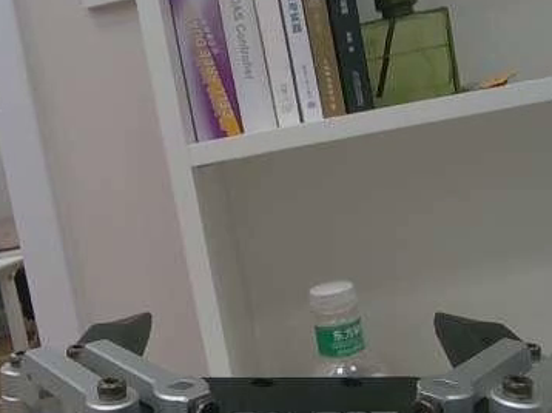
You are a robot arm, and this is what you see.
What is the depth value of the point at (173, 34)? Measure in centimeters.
Its depth is about 52.2 cm.
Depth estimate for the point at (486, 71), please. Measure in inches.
Maybe 28.0 in.
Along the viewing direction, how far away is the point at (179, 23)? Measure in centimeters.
53.0 cm.
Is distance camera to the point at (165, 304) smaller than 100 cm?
Yes
